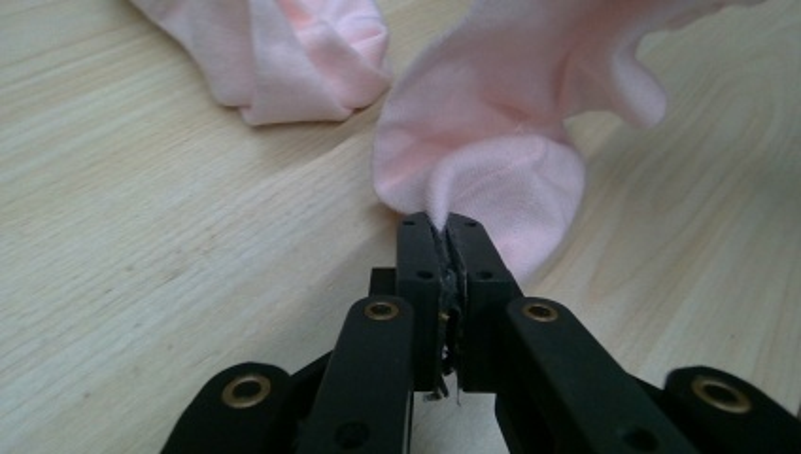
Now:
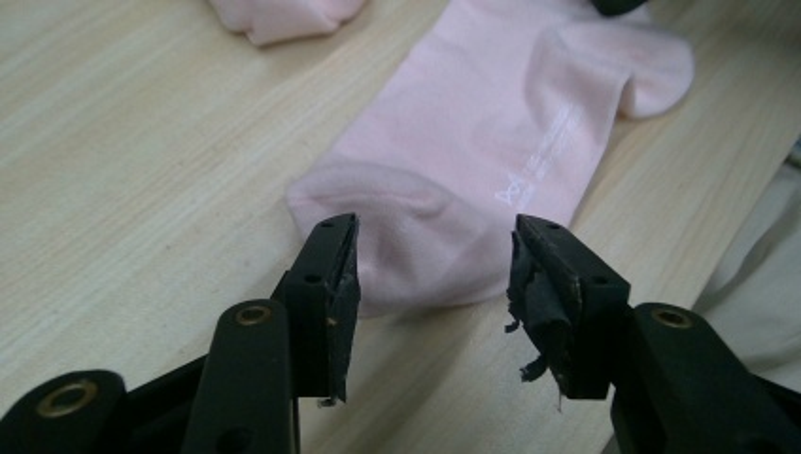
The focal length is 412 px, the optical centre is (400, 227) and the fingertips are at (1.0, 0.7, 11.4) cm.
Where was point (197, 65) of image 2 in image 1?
[171, 139]
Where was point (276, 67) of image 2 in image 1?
[272, 152]
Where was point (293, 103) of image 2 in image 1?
[289, 199]
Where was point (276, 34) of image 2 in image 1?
[278, 116]
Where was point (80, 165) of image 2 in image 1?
out of view
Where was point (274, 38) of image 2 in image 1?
[275, 120]
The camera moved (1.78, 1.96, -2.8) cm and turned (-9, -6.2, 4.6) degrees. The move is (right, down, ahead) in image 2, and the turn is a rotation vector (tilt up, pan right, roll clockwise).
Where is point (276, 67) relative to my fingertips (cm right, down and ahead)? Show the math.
Same point in image 1: (272, 152)
Lens distortion: small
With the camera's turn undone = (272, 152) rotated by (9, 6.2, -4.6) degrees = (307, 95)
Parallax in x = 307 - 276 = 31 px
Pixels from centre = 307 - 400 = -93 px
Depth = (focal length * move right - pixels from centre * move ahead) / parallax = (412 * 1.78 - (-93) * (-2.8)) / 31 = (733.36 - 260.4) / 31 = 472.96 / 31 = 15.3 cm
Right of the camera = (x - centre x) * depth / focal length = (276 - 400) * 15.3 / 412 = -4.6 cm
Down from the camera = (y - centre y) * depth / focal length = (67 - 227) * 15.3 / 412 = -5.9 cm
From the fingertips = (right, down, depth) - fingertips = (-4.6, -5.9, 15.3) - (1.0, 0.7, 11.4) = (-5.6, -6.6, 3.9) cm
Would the fingertips close on that exact spot? no
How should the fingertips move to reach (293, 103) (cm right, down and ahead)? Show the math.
Same point in image 1: (289, 199)
Lens distortion: small
With the camera's turn undone = (289, 199) rotated by (9, 6.2, -4.6) degrees = (329, 141)
Parallax in y = 141 - 103 = 38 px
Pixels from centre = 141 - 227 = -86 px
Depth = (focal length * move down - pixels from centre * move ahead) / parallax = (412 * 1.96 - (-86) * (-2.8)) / 38 = (807.52 - 240.8) / 38 = 566.72 / 38 = 14.9 cm
Right of the camera = (x - centre x) * depth / focal length = (293 - 400) * 14.9 / 412 = -3.9 cm
Down from the camera = (y - centre y) * depth / focal length = (103 - 227) * 14.9 / 412 = -4.5 cm
From the fingertips = (right, down, depth) - fingertips = (-3.9, -4.5, 14.9) - (1.0, 0.7, 11.4) = (-4.9, -5.2, 3.5) cm
Would the fingertips close on that exact spot? no
